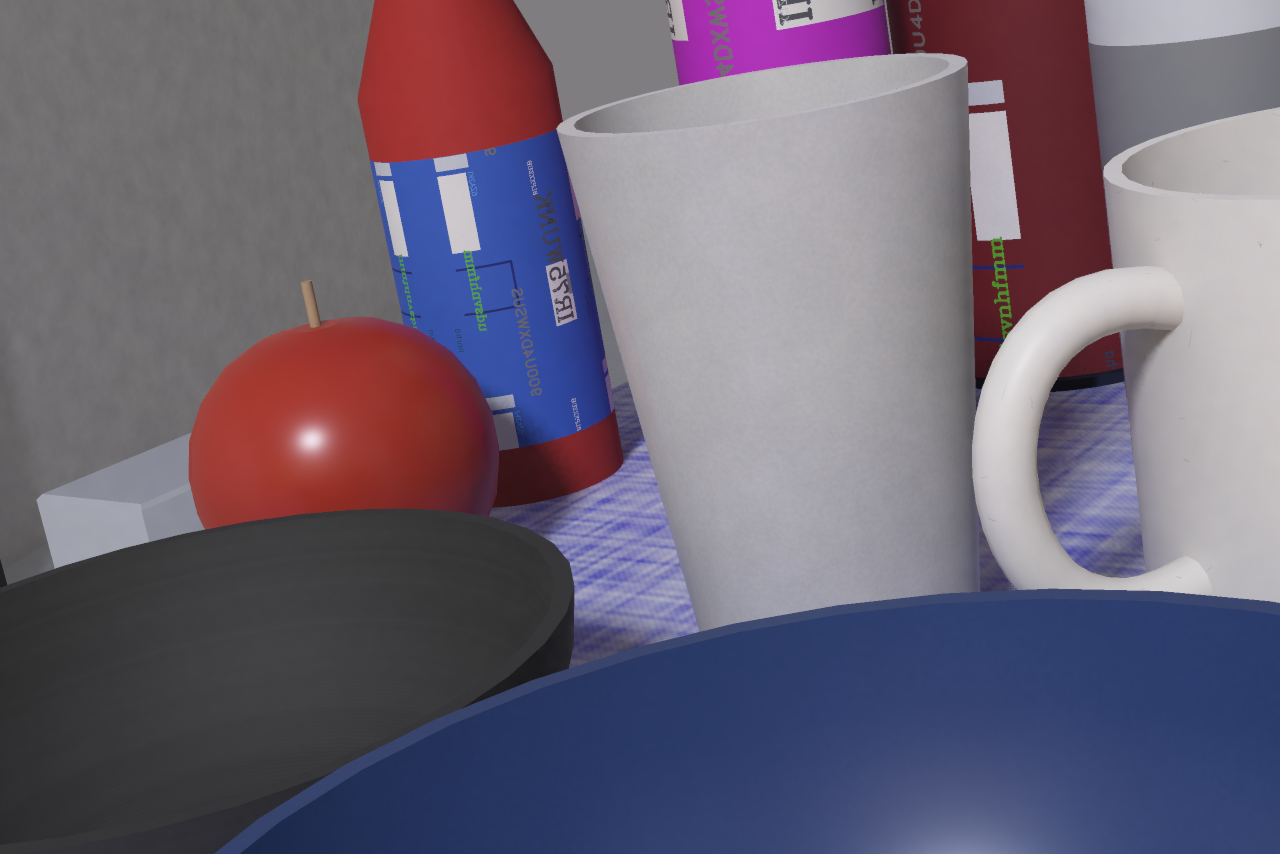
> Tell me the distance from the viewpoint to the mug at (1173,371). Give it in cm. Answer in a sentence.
In camera coordinates, the mug at (1173,371) has a depth of 31.4 cm.
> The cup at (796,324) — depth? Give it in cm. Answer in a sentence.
By my estimate, the cup at (796,324) is 31.8 cm from the camera.
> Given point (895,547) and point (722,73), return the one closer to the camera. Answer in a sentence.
Of point (895,547) and point (722,73), nearest the camera position is point (895,547).
